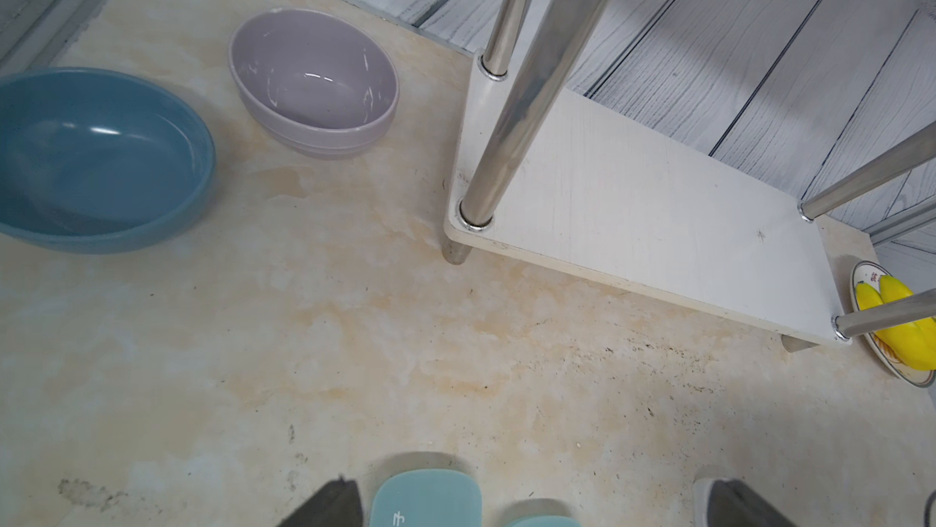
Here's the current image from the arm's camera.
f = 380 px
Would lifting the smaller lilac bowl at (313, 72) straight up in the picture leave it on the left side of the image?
yes
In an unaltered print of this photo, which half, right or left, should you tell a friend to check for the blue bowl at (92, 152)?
left
